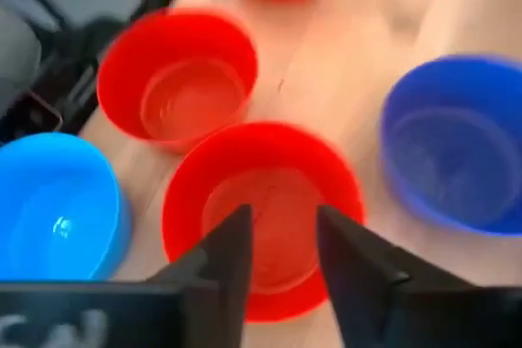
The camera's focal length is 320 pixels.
the light blue bowl at <38, 206> axial distance ahead of gripper: 16.2cm
lateral move to align with the light blue bowl at <38, 206>: Left 21.0cm
the red bowl at <261, 164> depth value: 27.8cm
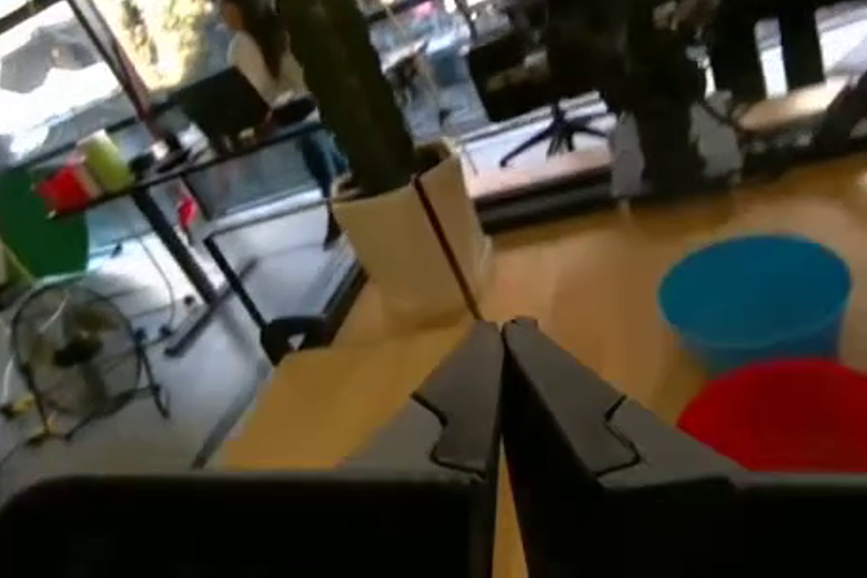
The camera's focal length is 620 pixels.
the red bowl at <801, 415> axial distance ahead of gripper: 18.7cm
lateral move to align with the red bowl at <801, 415>: Right 18.5cm
the light blue bowl at <753, 295> depth value: 44.3cm
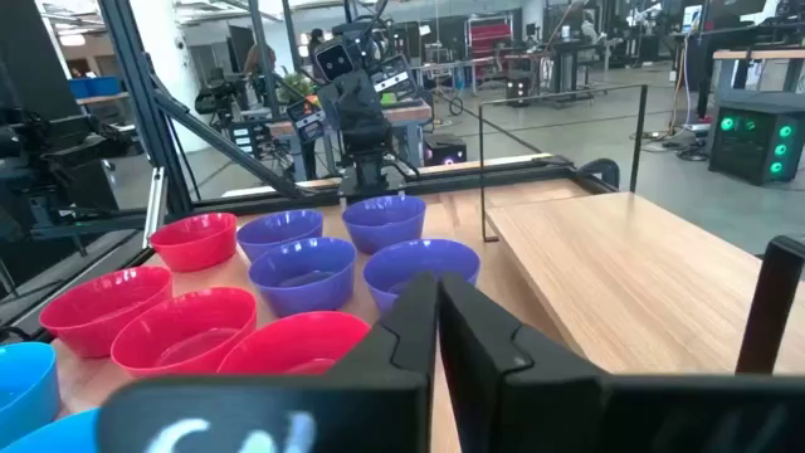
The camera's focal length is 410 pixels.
the light blue bowl at <27, 403> axial distance ahead of gripper: 18.2cm
lateral move to align with the light blue bowl at <27, 403>: Left 33.8cm
